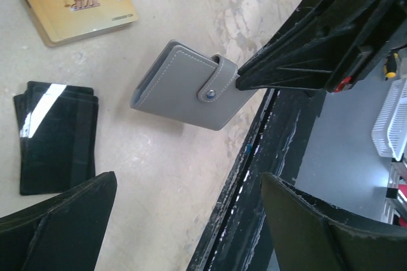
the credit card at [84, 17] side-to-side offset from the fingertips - 10.4 centimeters to the left
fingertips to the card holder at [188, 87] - 9.0 centimeters
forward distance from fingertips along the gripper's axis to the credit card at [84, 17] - 16.2 centimeters
